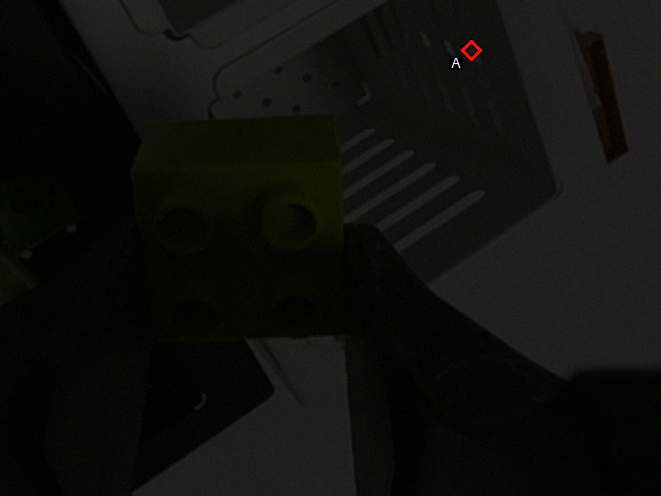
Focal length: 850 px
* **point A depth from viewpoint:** 22.9 cm
